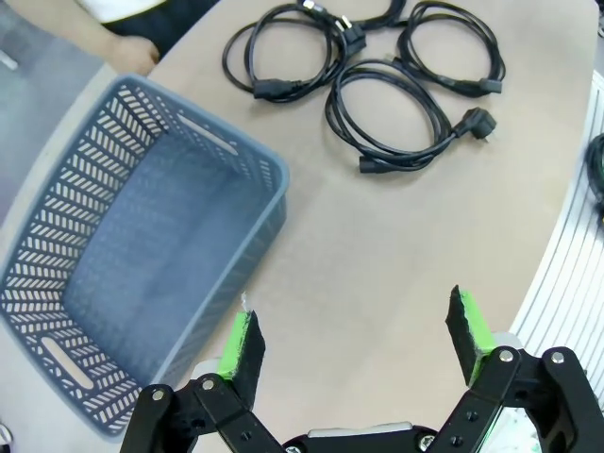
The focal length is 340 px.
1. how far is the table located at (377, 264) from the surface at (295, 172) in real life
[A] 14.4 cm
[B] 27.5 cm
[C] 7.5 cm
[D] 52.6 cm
A
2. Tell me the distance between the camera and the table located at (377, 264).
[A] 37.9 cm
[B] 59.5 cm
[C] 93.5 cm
A
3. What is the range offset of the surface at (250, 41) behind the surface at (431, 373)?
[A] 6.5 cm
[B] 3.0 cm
A
